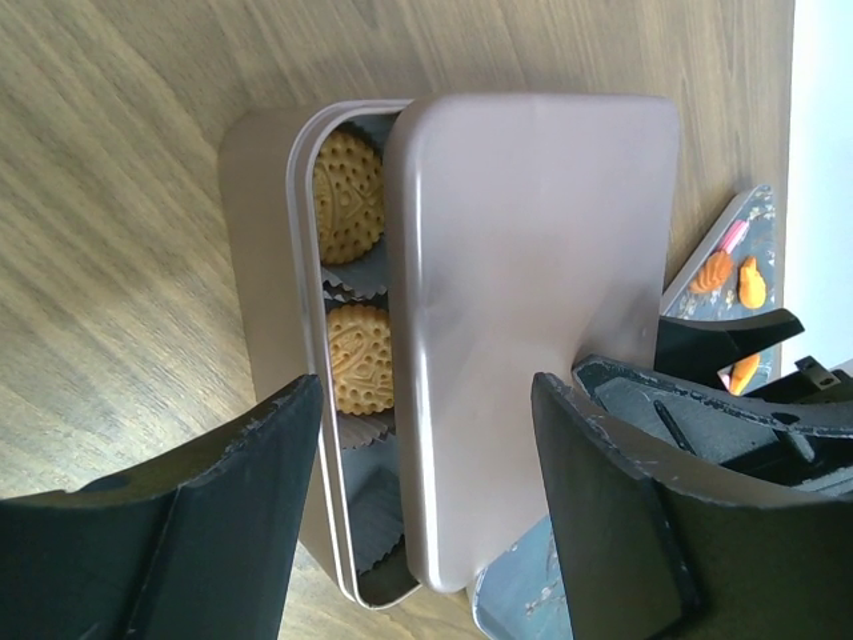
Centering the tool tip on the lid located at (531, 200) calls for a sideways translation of 3.7 centimeters to the right.
